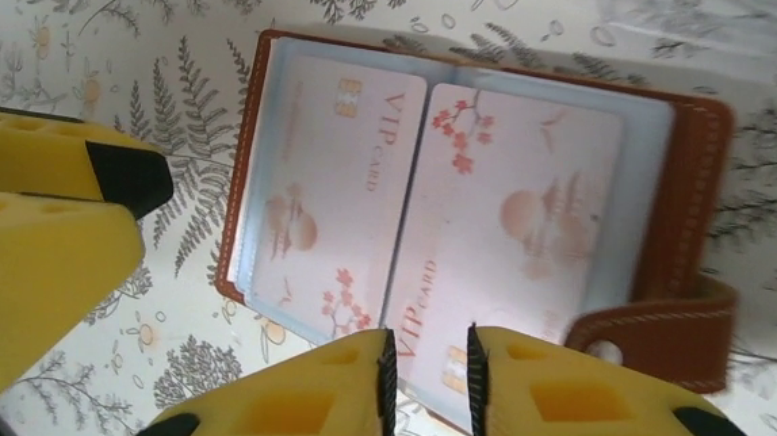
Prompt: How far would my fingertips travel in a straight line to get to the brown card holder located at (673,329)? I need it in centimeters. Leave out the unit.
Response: 5.3

